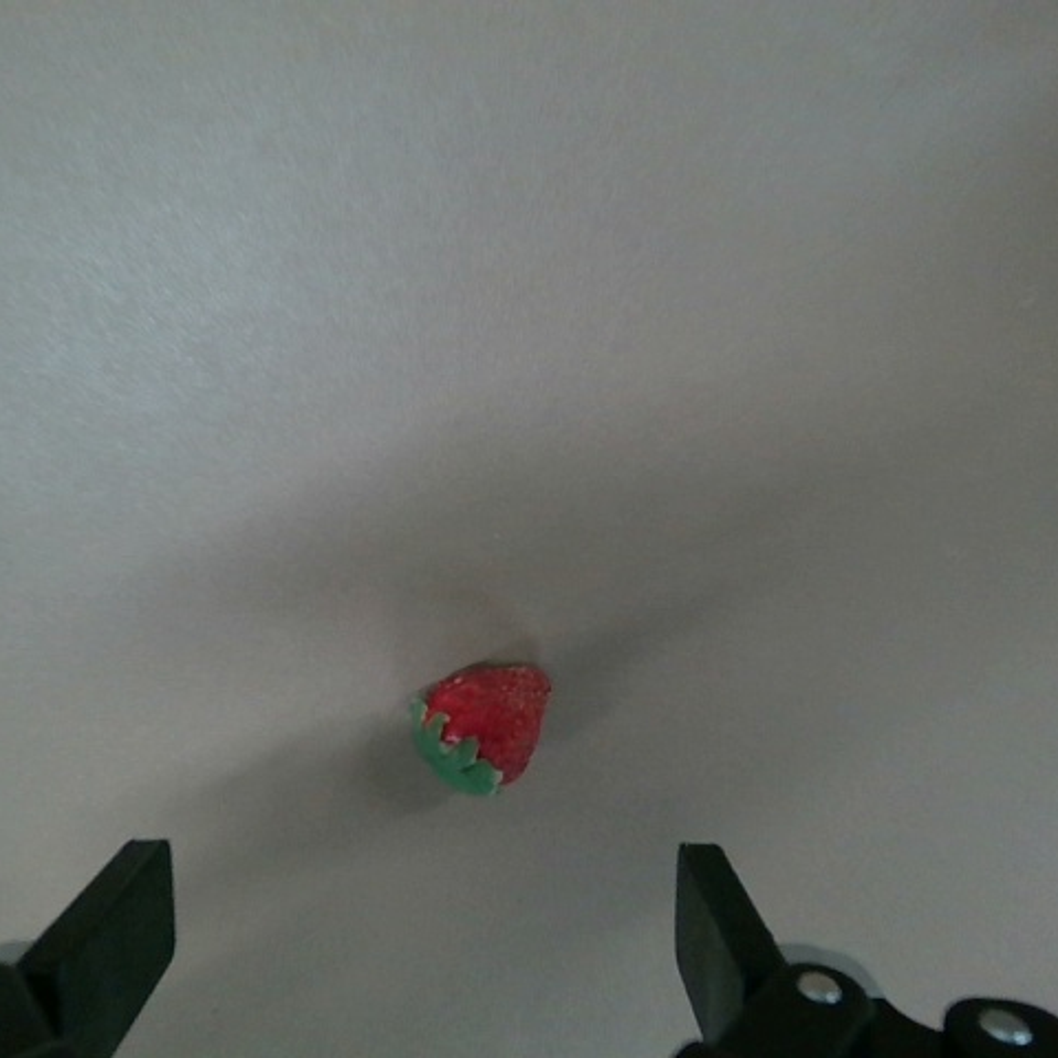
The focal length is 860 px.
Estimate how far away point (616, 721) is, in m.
0.234
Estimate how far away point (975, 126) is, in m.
0.226
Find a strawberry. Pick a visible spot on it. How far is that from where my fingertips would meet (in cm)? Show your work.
Where the fingertips would meet: pixel (427, 861), depth ≈ 16.4 cm
Strawberry: pixel (481, 717), depth ≈ 20.0 cm
Ahead = object depth - fingertip depth = 20.0 - 16.4 = 3.6 cm
Right of the fingertips ≈ 1.1 cm
Down from the fingertips ≈ -2.0 cm
Total distance = √(ahead² + right² + down²) = √(3.6² + 1.1² + (-2.0)²) = 4.3 cm
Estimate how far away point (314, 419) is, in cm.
21.0
